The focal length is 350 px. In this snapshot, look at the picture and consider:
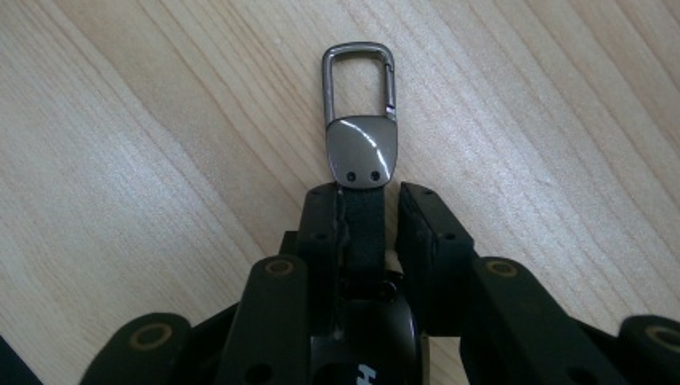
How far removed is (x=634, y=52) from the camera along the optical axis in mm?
104

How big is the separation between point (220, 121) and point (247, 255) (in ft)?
0.143

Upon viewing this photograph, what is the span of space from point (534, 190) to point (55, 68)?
0.508 ft

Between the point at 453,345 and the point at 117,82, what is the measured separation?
0.435 feet

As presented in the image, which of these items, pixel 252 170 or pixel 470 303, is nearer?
pixel 470 303

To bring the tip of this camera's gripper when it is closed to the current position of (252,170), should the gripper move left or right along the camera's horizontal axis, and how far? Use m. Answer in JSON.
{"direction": "left", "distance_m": 0.036}

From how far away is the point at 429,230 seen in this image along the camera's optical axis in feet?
0.233

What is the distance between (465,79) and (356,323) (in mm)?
78

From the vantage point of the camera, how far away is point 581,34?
0.104 meters

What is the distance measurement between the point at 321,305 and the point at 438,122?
0.221 ft

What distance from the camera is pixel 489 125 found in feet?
0.351

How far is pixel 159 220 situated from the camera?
11.2cm

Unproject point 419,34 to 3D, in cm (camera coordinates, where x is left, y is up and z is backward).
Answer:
(-2.4, 4.8, -10.5)

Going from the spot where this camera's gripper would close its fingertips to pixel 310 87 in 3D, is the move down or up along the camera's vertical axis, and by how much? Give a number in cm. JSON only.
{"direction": "up", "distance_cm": 3.9}

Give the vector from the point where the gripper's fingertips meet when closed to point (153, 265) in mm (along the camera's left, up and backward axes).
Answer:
(69, -17, -1)

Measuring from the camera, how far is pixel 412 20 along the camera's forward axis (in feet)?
0.343

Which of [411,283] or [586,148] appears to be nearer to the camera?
[411,283]

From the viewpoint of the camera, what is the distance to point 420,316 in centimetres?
7.5

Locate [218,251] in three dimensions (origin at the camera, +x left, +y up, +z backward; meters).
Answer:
(0.039, -0.019, -0.112)

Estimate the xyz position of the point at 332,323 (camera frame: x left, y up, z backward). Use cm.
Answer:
(0.1, -2.7, -7.2)

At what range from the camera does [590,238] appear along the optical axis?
11.0cm

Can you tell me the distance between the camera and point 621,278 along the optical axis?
111 millimetres

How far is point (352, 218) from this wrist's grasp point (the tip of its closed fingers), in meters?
0.027

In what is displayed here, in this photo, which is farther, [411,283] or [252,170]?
[252,170]

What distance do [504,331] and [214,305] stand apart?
0.091 m
